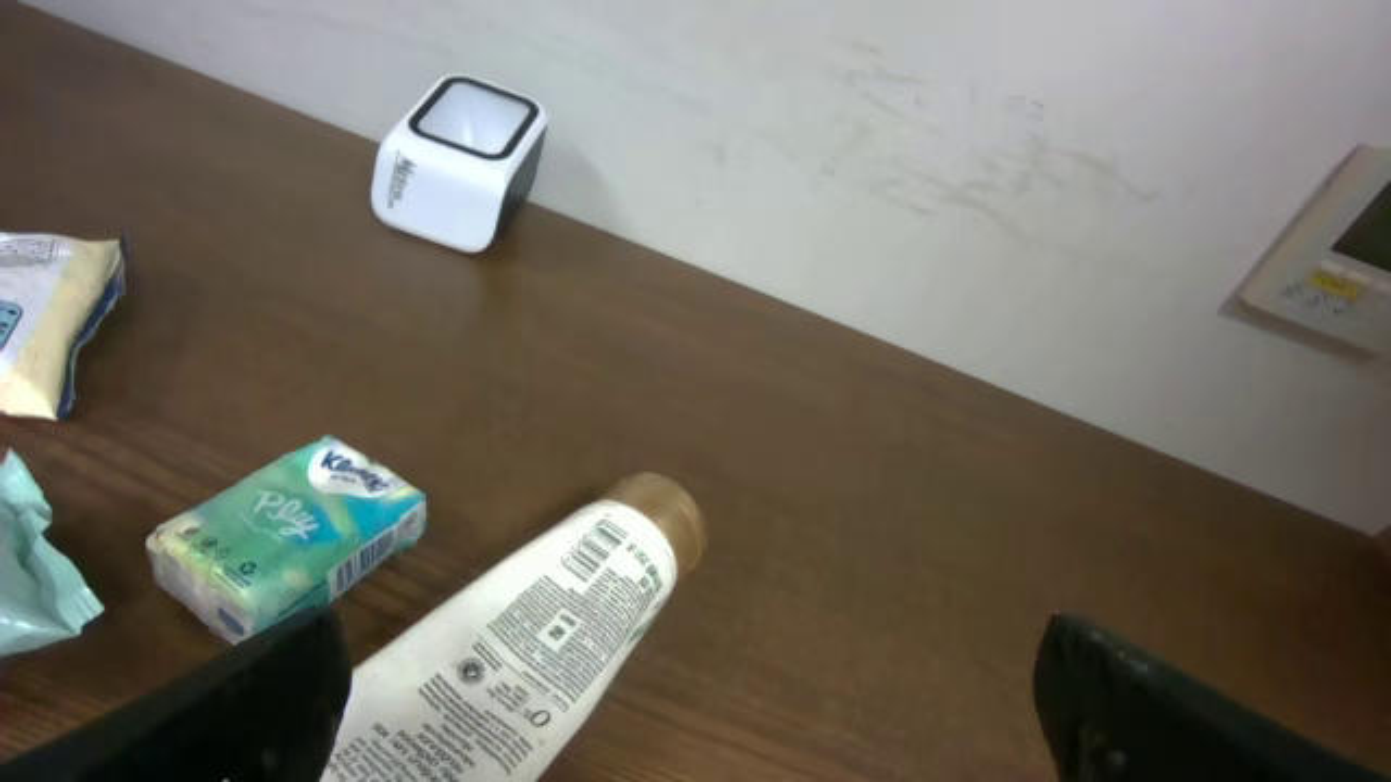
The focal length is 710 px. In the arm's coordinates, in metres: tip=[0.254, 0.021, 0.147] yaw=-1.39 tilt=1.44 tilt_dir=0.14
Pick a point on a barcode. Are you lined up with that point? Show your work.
Barcode: pixel (596, 559)
Spot straight below the gripper: below the picture
Gap right in the picture ≈ 0.000 m
Gap up in the picture ≈ 0.119 m
Picture right, in the arm's axes = (cos(yaw), sin(yaw)) = (cos(-1.39), sin(-1.39)) = (0.180, -0.984)
Picture up, in the arm's axes = (-sin(yaw), cos(yaw)) = (0.984, 0.180)
Move = gap right × picture right + gap up × picture up = 0.000 × (0.180, -0.984) + 0.119 × (0.984, 0.180) = (0.117, 0.021) m
Goal = tip + move = (0.254, 0.021) + (0.117, 0.021) = (0.371, 0.042) m
Length of the move = √(0.117² + 0.021²) = 0.119 m
Lined up (within 0.02 m)? 0.119 ≥ 0.02, so no
